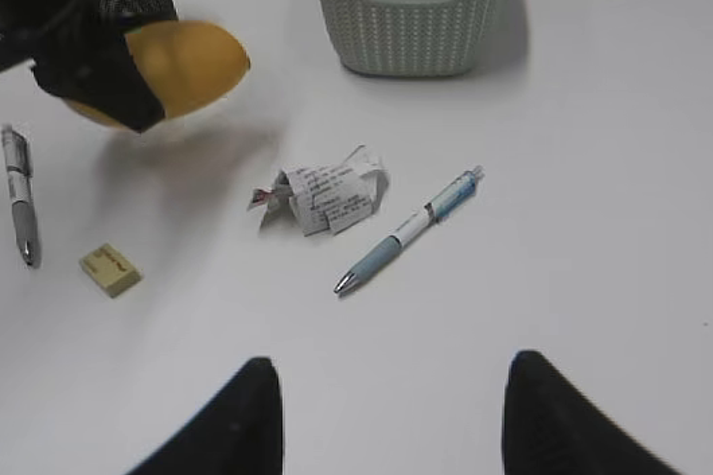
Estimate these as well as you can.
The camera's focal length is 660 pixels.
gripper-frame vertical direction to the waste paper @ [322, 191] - Down.
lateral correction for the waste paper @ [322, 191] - Left.
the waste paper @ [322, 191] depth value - 0.42m.
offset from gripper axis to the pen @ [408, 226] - 0.01m right, 0.08m down.
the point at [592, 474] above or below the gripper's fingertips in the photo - Below.
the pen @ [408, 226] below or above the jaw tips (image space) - Above.
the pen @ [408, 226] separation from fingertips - 0.31m.
